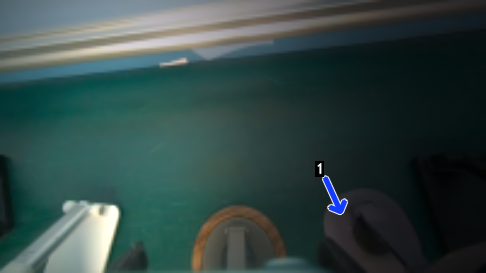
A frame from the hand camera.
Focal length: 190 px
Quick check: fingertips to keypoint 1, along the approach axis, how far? ~0.086 m
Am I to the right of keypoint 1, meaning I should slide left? No
